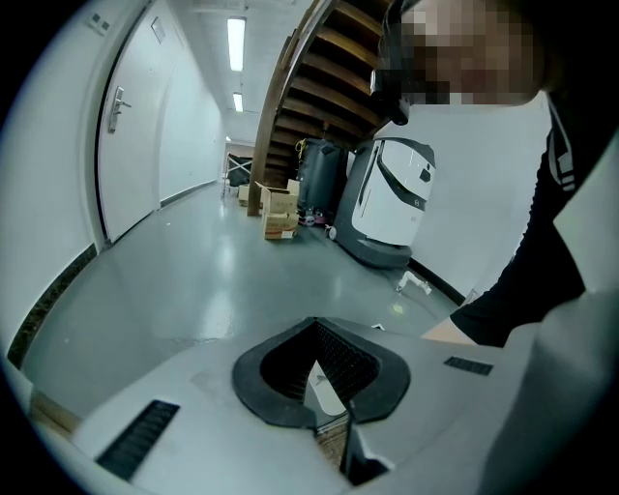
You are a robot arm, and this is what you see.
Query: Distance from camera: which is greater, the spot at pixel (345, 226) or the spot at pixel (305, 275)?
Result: The spot at pixel (345, 226) lies farther out.
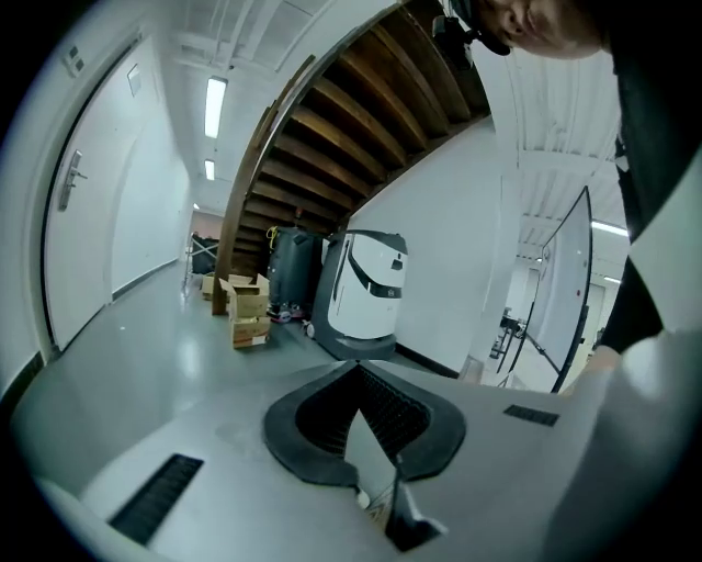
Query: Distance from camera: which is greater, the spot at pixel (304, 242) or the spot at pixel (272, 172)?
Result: The spot at pixel (304, 242) lies farther out.
